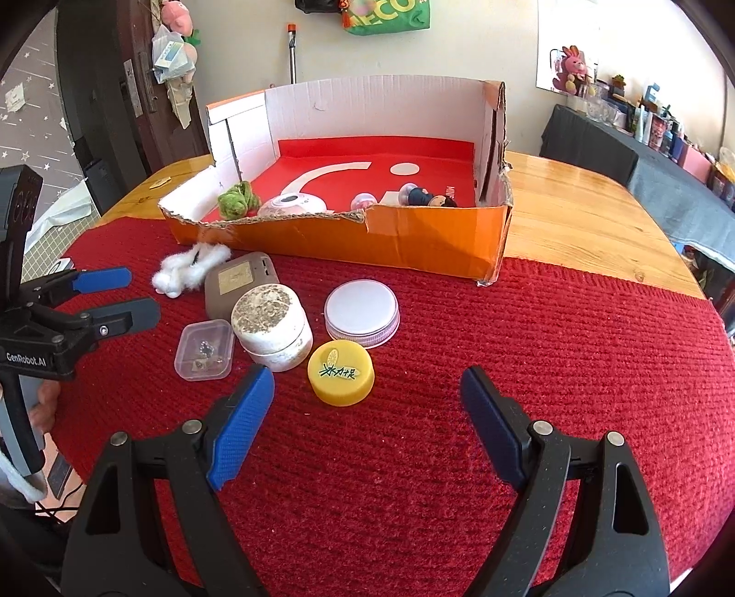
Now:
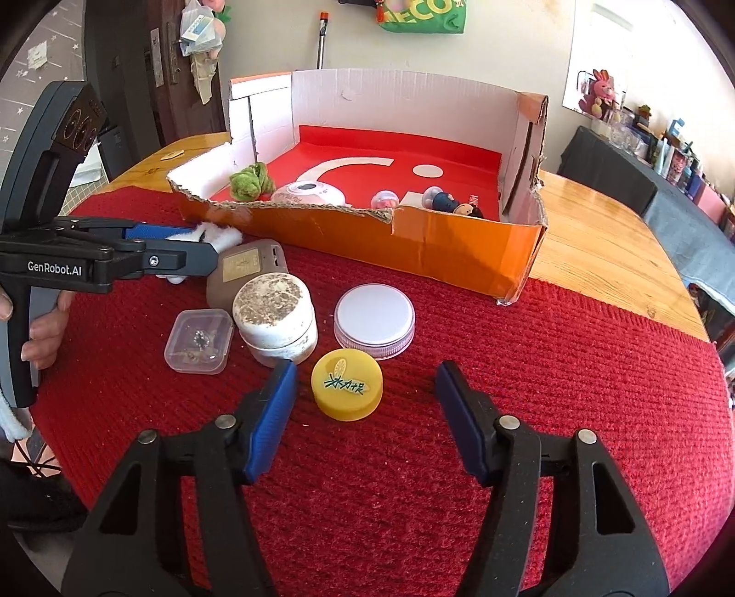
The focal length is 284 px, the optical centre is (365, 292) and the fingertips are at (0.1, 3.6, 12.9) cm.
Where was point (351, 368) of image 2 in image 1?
[342, 357]
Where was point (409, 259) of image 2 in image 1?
[388, 254]
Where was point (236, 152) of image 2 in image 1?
[221, 173]
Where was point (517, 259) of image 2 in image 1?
[489, 240]
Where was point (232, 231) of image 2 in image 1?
[221, 247]
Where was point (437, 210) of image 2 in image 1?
[411, 204]
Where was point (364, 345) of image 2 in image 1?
[354, 336]
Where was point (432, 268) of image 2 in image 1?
[411, 260]
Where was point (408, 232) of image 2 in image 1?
[381, 229]
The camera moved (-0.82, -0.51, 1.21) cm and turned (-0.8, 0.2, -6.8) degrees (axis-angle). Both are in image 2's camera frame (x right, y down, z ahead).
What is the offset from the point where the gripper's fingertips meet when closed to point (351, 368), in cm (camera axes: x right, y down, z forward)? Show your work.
Same point in image 1: (342, 357)
Lens distortion: small
Without the rotation = (342, 357) rotated by (0.8, -0.2, 6.8) degrees = (334, 350)
Shift in y = 350 - 368 = -18 px
Pixels from centre = 350 - 292 = 58 px
Depth = (focal length * move down - pixels from centre * move ahead) / shift = (284 * (-0.51) - 58 * 1.21) / (-18) = (-144.84 - 70.18) / (-18) = -215.02 / (-18) = 11.9 cm
Right of the camera = (x - centre x) * depth / focal length = (351 - 365) * 11.9 / 284 = -0.6 cm
Down from the camera = (y - centre y) * depth / focal length = (368 - 292) * 11.9 / 284 = 3.2 cm
Offset = (right, down, depth) - fingertips = (-0.6, 3.2, 11.9) - (0.1, 3.6, 12.9) = (-0.7, -0.4, -1.0) cm
Between the fingers? yes
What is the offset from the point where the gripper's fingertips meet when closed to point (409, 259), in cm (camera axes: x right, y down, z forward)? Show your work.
Same point in image 1: (388, 254)
Lens distortion: small
Without the rotation = (388, 254) rotated by (0.8, -0.2, 6.8) degrees = (392, 253)
Shift in x = 392 - 409 = -17 px
Pixels from centre = 392 - 365 = 27 px
Depth = (focal length * move right - pixels from centre * move ahead) / shift = (284 * (-0.82) - 27 * 1.21) / (-17) = (-232.88 - 32.67) / (-17) = -265.55 / (-17) = 15.6 cm
Right of the camera = (x - centre x) * depth / focal length = (409 - 365) * 15.6 / 284 = 2.4 cm
Down from the camera = (y - centre y) * depth / focal length = (259 - 292) * 15.6 / 284 = -1.8 cm
Offset = (right, down, depth) - fingertips = (2.4, -1.8, 15.6) - (0.1, 3.6, 12.9) = (2.3, -5.4, 2.7) cm
Between the fingers? no
